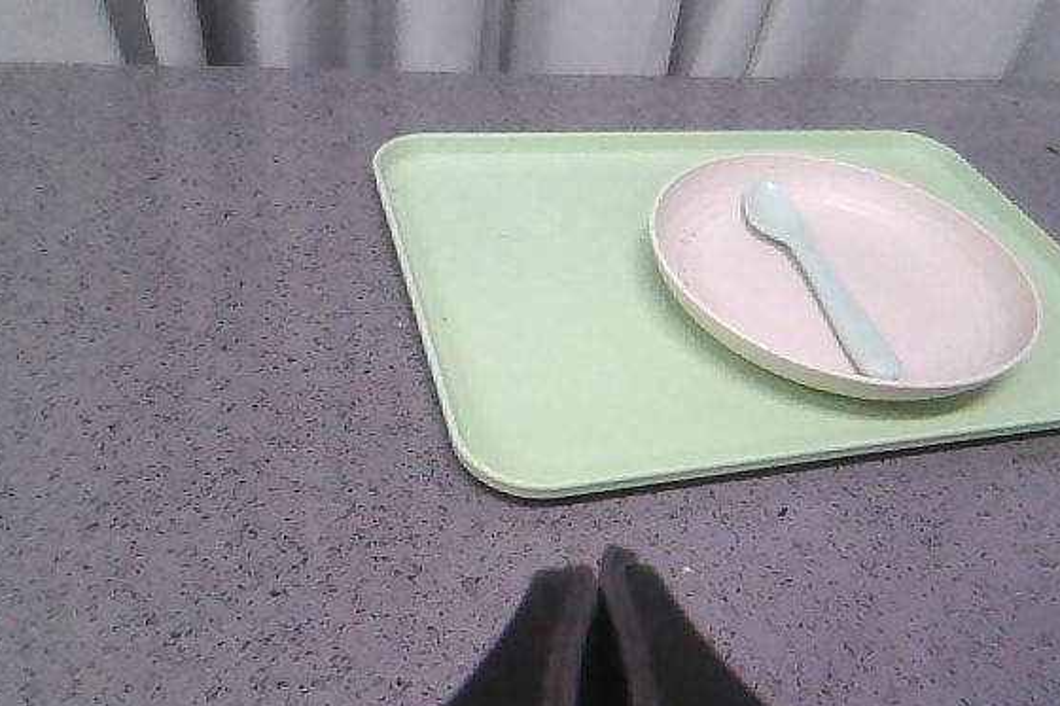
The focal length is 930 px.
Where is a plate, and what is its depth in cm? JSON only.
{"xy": [947, 294], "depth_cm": 49.6}
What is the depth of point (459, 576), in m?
0.33
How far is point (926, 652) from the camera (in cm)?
33.5
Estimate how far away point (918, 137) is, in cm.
61.7
